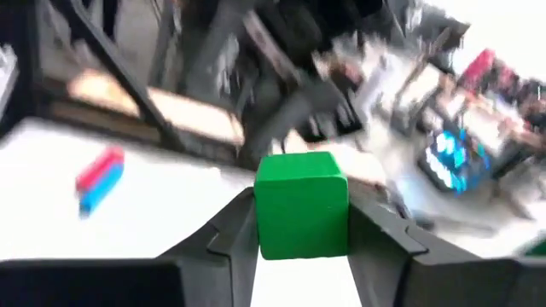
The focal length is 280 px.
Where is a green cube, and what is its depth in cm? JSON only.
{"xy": [302, 204], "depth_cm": 8.8}
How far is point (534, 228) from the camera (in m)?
3.03
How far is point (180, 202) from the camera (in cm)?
41.9
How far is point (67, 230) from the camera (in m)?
0.32
